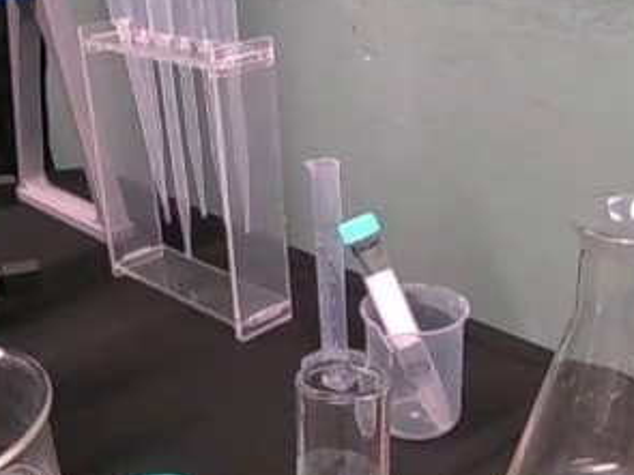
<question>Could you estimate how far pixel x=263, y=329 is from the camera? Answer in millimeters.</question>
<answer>It's about 557 millimeters away.</answer>
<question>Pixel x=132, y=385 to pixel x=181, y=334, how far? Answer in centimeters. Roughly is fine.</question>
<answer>6 centimeters</answer>
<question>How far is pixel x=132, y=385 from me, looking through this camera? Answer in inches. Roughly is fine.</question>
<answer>20 inches from the camera.</answer>
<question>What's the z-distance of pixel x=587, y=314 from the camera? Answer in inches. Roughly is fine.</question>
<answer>About 13 inches.</answer>
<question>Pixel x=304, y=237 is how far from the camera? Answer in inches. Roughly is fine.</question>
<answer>Depth: 42 inches.</answer>
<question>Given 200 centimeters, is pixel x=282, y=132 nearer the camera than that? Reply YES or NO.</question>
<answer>YES</answer>
